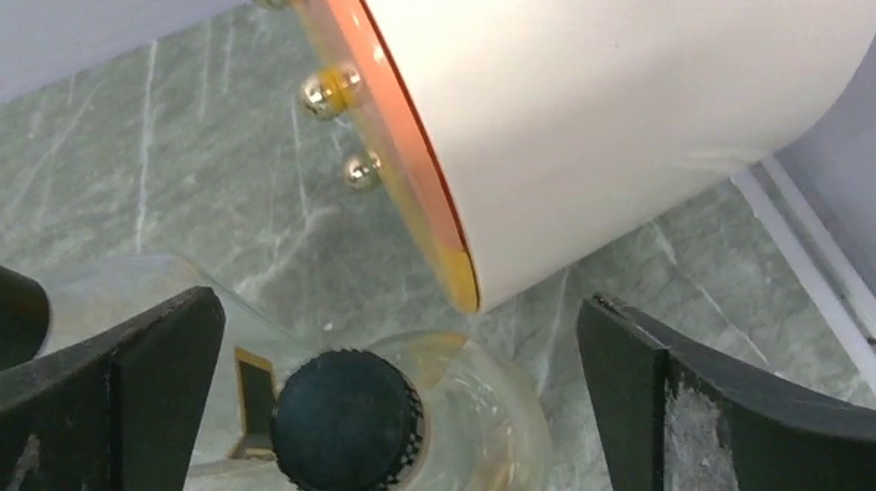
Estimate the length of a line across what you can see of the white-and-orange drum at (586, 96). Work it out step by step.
Actual size ≈ 21.6 cm
Edges: (301, 96), (838, 96)
Size in the image = 838 - 301 = 537 px
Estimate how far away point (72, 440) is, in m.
0.087
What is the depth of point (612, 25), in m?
0.179
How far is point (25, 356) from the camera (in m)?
0.152
